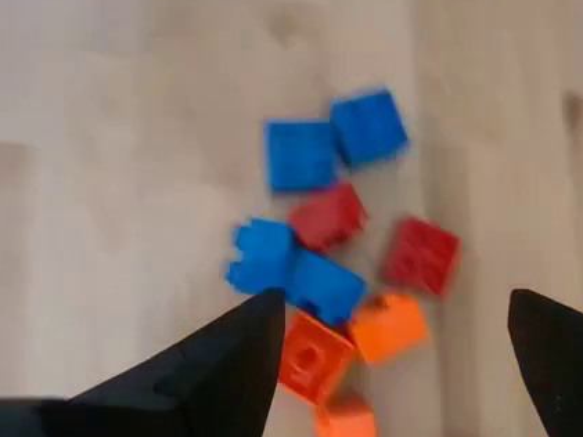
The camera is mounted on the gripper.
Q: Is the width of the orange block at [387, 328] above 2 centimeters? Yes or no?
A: Yes
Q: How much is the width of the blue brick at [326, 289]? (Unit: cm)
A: 3.4 centimeters
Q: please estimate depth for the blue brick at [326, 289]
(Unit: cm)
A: 20.9 centimeters
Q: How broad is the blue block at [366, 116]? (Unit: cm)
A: 3.5 centimeters
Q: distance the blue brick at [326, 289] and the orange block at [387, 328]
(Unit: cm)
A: 3.6 centimeters
